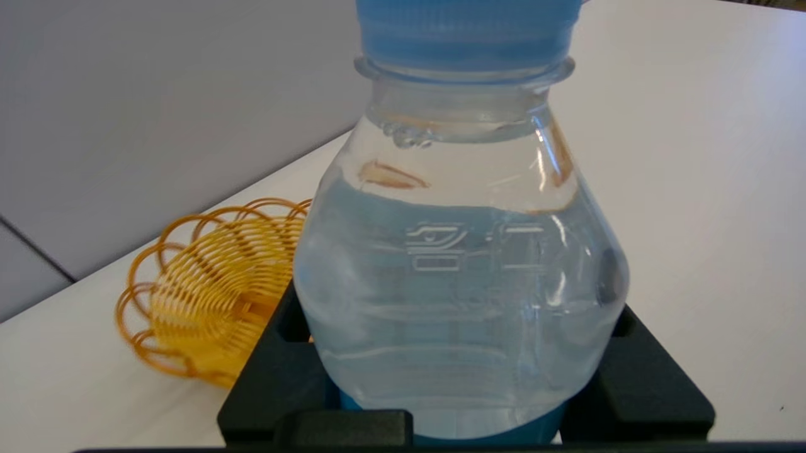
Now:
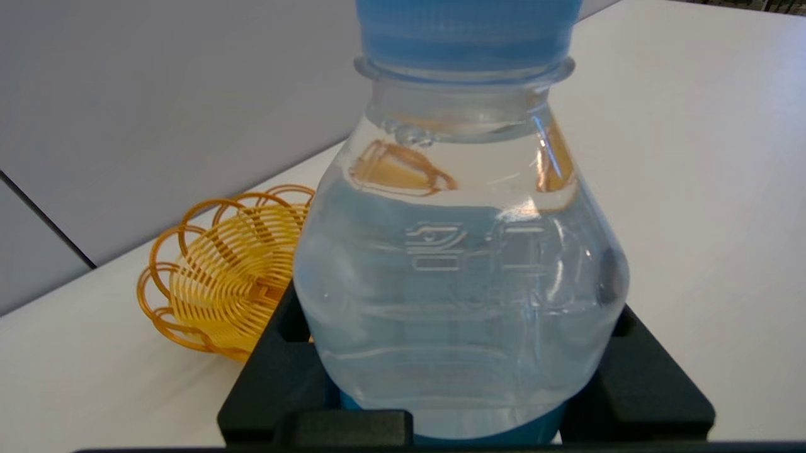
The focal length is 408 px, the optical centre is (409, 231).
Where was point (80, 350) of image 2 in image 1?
[61, 371]
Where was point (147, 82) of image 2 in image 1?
[119, 93]
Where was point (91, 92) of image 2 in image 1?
[60, 106]
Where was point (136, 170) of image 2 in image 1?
[112, 183]
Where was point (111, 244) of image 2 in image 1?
[89, 258]
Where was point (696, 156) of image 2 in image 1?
[676, 158]
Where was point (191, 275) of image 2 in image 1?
[172, 293]
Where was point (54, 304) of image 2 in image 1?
[32, 322]
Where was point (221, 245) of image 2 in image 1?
[202, 261]
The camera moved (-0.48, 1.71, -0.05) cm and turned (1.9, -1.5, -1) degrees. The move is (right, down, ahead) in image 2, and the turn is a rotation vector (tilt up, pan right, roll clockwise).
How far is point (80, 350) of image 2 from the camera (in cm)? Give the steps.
Match in image 1: (61, 371)
Lens distortion: small
Without the rotation = (61, 371) rotated by (-1.9, 1.5, 1) degrees = (73, 377)
Shift in y = 377 − 350 = 27 px
Pixels from centre = 377 − 231 = 146 px
Depth = (focal length × move down − pixels from centre × move ahead) / shift = (408 × 1.71 − 146 × (-0.05)) / 27 = (697.68 − (-7.3)) / 27 = 704.98 / 27 = 26.1 cm
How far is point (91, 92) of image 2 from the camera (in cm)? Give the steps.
Match in image 1: (60, 106)
Lens distortion: small
Without the rotation = (60, 106) rotated by (-1.9, 1.5, 1) degrees = (83, 117)
Shift in y = 117 − 92 = 25 px
Pixels from centre = 117 − 231 = -114 px
Depth = (focal length × move down − pixels from centre × move ahead) / shift = (408 × 1.71 − (-114) × (-0.05)) / 25 = (697.68 − 5.7) / 25 = 691.98 / 25 = 27.7 cm
